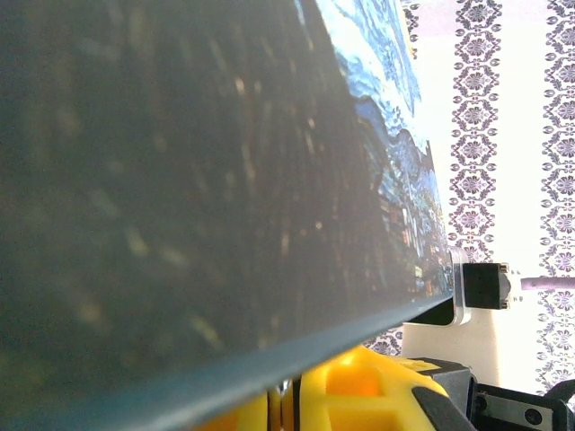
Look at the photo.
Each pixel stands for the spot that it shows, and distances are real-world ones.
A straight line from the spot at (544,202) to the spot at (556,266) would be 10.1 cm long.
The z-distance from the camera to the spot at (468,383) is 13.8 cm.
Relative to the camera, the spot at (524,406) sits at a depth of 14.6 cm.
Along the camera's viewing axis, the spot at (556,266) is 54.6 cm out.
